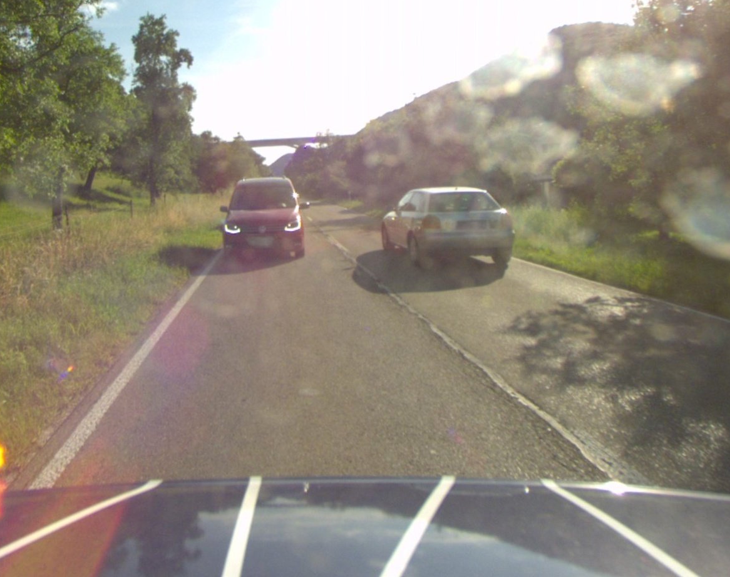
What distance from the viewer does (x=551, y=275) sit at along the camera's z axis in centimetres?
1063

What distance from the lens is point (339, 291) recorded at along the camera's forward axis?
9109 millimetres

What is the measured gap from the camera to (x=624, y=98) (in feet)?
38.1

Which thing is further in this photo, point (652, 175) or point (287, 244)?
point (287, 244)

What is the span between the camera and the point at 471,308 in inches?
310

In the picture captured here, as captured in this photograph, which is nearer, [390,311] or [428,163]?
[390,311]

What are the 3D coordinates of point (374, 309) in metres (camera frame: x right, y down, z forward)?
(0.04, 0.24, 7.80)

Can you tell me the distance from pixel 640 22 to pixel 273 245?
794 centimetres

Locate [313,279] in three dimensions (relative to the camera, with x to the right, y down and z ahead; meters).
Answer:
(-0.98, -0.16, 10.06)

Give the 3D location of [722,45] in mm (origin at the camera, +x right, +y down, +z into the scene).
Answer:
(5249, -3713, 9281)

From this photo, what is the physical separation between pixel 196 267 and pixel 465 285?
548cm

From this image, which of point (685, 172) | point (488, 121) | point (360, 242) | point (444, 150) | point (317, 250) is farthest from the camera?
point (444, 150)

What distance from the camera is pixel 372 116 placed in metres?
62.2

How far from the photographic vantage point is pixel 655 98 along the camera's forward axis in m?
9.57

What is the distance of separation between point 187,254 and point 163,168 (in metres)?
15.4

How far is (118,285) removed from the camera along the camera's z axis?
27.9ft

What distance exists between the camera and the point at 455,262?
8.63 meters

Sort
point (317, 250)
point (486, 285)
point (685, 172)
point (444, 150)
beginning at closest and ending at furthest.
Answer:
1. point (486, 285)
2. point (685, 172)
3. point (317, 250)
4. point (444, 150)

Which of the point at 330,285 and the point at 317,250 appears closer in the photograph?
the point at 330,285

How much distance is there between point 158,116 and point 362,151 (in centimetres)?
3168

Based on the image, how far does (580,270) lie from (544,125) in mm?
64363

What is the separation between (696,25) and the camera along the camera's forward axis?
9.55 meters

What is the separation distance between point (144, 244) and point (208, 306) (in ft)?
17.0
